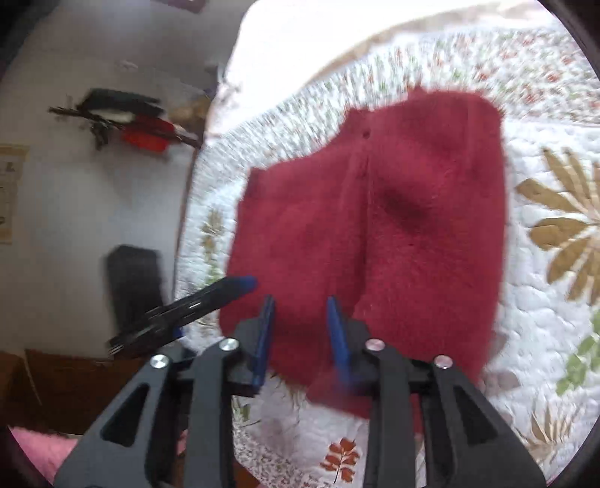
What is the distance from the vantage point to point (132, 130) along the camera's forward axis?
1379mm

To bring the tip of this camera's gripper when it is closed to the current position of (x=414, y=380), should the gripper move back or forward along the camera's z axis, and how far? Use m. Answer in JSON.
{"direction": "back", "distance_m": 0.068}

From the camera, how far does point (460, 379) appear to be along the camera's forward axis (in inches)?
2.11

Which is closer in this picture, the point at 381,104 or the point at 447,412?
the point at 447,412

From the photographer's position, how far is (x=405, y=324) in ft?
0.39

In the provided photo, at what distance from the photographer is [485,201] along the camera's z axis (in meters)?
0.11

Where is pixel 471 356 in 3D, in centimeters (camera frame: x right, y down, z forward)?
(10.3, 6.6, 10.0)

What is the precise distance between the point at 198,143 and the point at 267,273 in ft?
6.69

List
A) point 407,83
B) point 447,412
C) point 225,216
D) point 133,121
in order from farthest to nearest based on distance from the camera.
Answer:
point 133,121, point 225,216, point 407,83, point 447,412

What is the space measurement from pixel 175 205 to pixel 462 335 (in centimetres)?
231.2

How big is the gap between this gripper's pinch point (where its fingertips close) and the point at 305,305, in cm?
11.4

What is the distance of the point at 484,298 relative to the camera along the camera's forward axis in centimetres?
10.1

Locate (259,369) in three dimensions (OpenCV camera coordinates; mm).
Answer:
(-14, 41, 70)

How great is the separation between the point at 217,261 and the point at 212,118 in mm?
573

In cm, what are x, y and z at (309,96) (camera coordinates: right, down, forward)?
(1.5, -25.8, 33.5)

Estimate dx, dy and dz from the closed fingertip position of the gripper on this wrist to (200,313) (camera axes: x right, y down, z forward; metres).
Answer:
(-0.078, 0.014, 0.031)

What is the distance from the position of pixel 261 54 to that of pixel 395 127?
2.109 feet

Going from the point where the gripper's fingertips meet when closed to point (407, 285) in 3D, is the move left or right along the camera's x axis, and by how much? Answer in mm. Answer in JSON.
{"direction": "right", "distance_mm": 62}

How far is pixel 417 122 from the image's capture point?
13.4cm

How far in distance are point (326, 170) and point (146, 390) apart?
261 mm

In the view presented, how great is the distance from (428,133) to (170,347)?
0.985 ft

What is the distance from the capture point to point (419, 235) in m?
0.13

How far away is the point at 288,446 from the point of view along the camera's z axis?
0.25 metres

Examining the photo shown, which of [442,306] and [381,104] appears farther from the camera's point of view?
[381,104]

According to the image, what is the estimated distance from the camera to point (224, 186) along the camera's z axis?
1.563 ft

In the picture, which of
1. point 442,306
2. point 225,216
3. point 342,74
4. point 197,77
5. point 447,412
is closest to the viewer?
point 447,412

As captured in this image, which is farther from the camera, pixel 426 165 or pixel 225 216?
pixel 225 216
